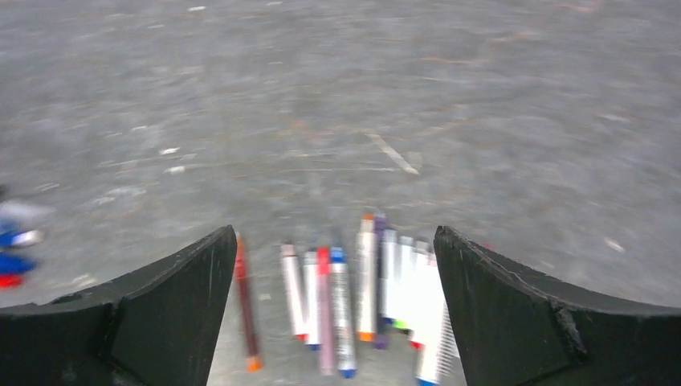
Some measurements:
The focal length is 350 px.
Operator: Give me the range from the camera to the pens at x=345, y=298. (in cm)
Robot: Maybe 30.1 centimeters.
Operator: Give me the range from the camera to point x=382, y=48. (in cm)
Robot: Maybe 41.2 centimeters.
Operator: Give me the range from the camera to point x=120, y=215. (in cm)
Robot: Maybe 33.4 centimeters.
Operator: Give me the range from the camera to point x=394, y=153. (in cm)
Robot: Maybe 36.1 centimeters.
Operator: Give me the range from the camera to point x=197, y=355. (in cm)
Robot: Maybe 10.7 centimeters.
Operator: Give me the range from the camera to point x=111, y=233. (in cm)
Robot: Maybe 32.7 centimeters.
